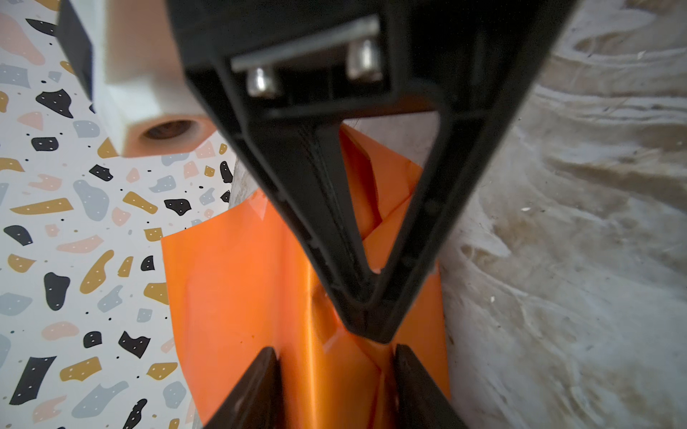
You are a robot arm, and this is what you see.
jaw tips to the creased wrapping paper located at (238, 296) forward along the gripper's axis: 1.3 inches.
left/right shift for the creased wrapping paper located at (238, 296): Left: 2.1 inches.
